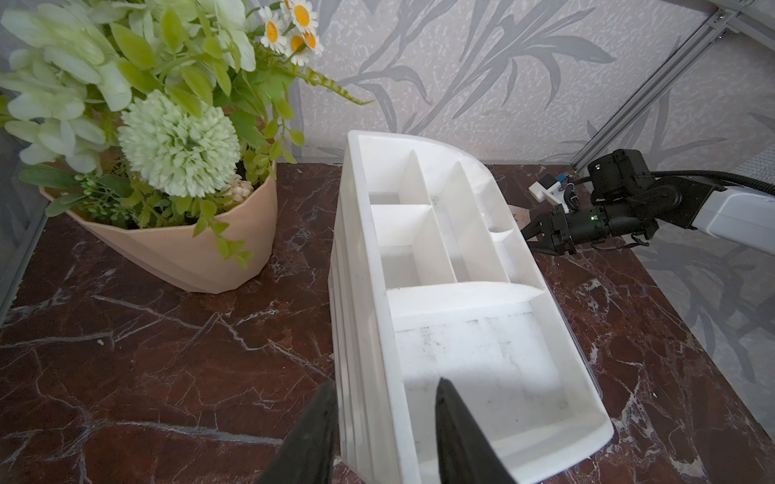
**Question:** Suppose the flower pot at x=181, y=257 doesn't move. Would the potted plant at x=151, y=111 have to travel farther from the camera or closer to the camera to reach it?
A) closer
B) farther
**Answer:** B)

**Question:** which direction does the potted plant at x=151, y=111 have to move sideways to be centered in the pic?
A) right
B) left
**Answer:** A)

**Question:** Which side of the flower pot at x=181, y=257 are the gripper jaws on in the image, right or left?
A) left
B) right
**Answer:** B)

